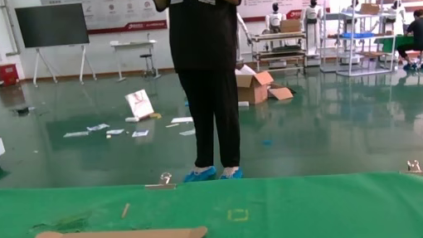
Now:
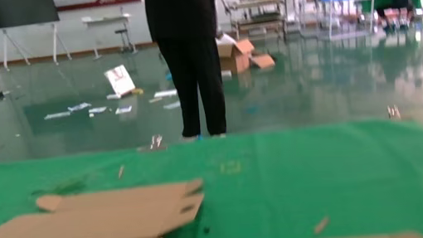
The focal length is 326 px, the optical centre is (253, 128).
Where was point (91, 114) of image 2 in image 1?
[108, 136]
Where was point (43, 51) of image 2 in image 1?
[71, 71]
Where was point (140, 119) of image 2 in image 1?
[155, 143]
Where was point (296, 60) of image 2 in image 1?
[314, 93]
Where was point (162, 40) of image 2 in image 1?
[181, 71]
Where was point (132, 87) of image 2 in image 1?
[150, 111]
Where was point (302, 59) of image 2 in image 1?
[320, 93]
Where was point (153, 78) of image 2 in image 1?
[172, 102]
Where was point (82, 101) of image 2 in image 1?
[101, 121]
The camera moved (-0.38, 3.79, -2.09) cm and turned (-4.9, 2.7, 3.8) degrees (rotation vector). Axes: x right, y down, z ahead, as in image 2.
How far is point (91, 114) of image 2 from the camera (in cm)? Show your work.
Match in image 1: (108, 136)
Lens distortion: small
Without the rotation = (108, 136) rotated by (4.9, -2.7, -3.8) degrees = (89, 118)
Parallax in y = 118 - 114 = 4 px, too small to triangulate
Depth by eye ≈ 336.6 cm
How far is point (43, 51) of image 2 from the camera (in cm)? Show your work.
Match in image 1: (71, 71)
Lens distortion: small
Without the rotation = (71, 71) rotated by (4.9, -2.7, -3.8) degrees = (42, 53)
Parallax in y = 53 - 51 = 2 px, too small to triangulate
Depth by eye ≈ 602.2 cm
